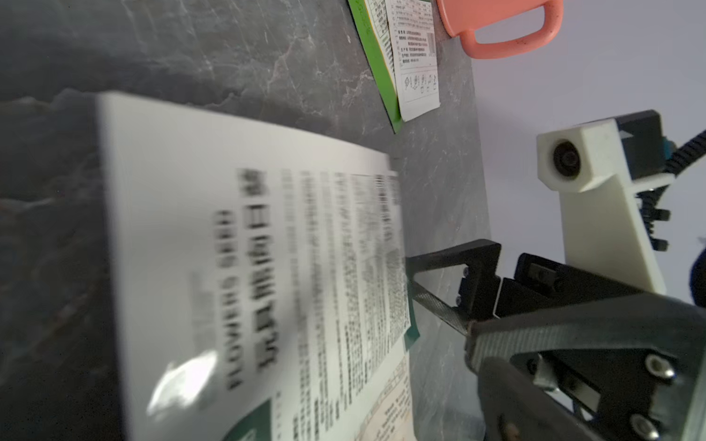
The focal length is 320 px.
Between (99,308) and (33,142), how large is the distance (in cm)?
4.1

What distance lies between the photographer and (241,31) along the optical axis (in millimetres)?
116

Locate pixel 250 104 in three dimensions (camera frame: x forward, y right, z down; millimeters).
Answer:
(119, -40, -43)

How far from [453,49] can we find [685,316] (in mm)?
355

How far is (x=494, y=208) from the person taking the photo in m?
0.56

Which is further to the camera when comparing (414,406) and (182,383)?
(414,406)

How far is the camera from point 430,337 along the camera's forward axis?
27.8 centimetres

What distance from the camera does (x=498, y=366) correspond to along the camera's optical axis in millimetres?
93

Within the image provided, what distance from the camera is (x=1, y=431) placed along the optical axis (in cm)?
6.5

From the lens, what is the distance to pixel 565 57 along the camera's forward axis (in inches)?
17.86

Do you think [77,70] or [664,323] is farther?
[664,323]

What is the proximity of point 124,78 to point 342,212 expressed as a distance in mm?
98

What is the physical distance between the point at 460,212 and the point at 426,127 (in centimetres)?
12.5

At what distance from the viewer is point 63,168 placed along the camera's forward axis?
2.82 inches

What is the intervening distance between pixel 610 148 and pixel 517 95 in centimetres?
40.8

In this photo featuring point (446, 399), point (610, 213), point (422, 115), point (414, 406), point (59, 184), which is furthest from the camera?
point (446, 399)

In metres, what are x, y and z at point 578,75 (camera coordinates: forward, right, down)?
(0.454, 0.313, -0.193)

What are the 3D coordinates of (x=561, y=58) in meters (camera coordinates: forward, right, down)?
(0.456, 0.293, -0.217)

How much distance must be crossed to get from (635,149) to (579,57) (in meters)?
0.41

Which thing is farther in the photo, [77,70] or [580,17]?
[580,17]

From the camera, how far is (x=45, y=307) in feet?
0.23

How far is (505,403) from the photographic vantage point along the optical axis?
8.7 cm

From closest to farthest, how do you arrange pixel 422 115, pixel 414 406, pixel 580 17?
pixel 414 406
pixel 422 115
pixel 580 17
